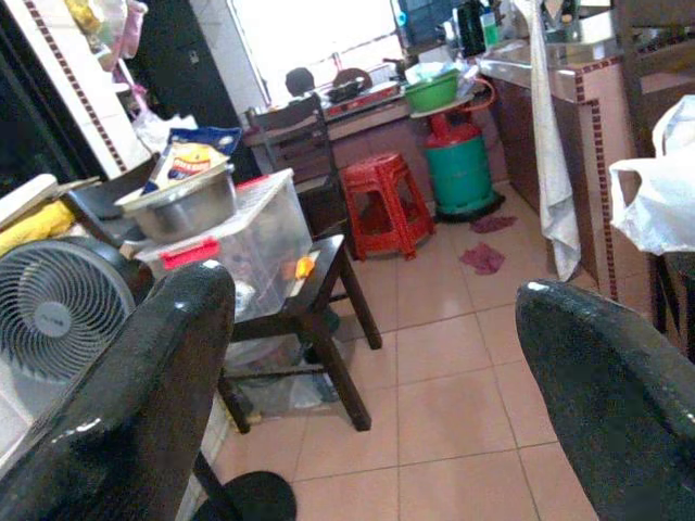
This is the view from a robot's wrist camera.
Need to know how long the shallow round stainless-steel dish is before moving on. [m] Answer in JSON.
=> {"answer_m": 0.210}
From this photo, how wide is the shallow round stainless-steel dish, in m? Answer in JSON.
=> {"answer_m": 0.110}
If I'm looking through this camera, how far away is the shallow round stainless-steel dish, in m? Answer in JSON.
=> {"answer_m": 0.901}
